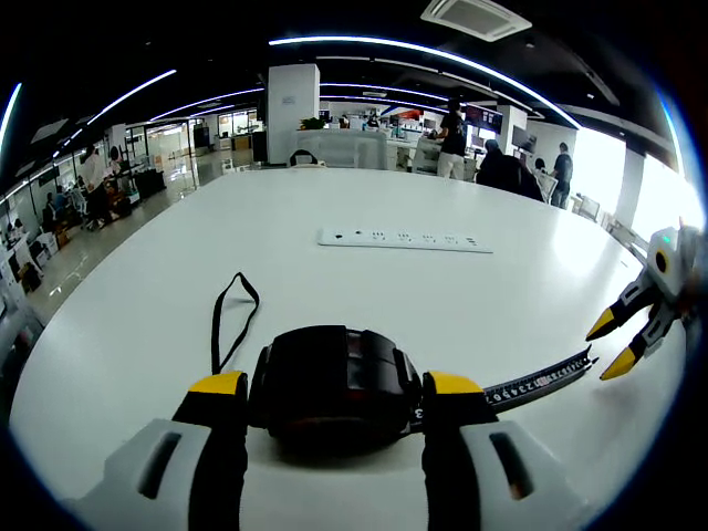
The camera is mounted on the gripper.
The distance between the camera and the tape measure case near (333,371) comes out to 0.3 feet.
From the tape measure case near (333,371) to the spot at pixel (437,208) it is 1.7 feet.
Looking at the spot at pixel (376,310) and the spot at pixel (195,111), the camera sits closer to the spot at pixel (376,310).
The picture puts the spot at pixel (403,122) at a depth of 16.0 feet.
